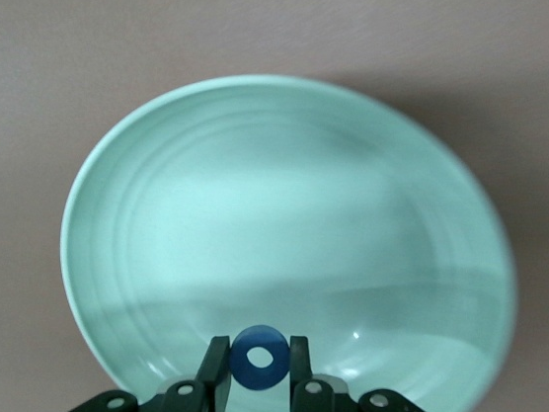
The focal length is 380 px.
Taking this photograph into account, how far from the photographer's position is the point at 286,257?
0.589ft

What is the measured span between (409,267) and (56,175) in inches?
6.89

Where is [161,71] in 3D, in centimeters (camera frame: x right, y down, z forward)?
(-4.8, -5.7, 16.4)

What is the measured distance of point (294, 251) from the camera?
17.8 centimetres

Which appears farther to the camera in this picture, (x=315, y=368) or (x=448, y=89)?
(x=315, y=368)

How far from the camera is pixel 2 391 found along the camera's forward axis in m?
0.26

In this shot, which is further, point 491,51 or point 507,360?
point 507,360

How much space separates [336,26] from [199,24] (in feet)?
0.18

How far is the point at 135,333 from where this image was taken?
0.657 feet

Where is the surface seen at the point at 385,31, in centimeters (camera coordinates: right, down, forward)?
(4.2, -6.6, 14.3)

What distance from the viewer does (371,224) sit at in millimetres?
166

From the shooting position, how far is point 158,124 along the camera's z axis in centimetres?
15.5

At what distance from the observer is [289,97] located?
14.0cm

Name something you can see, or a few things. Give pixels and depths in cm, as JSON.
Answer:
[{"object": "pale green plate", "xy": [289, 218], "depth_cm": 17.3}]

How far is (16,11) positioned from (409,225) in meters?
0.19

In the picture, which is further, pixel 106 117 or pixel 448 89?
pixel 106 117

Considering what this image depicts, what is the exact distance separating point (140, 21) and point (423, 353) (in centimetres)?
19.2

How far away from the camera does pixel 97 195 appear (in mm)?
168
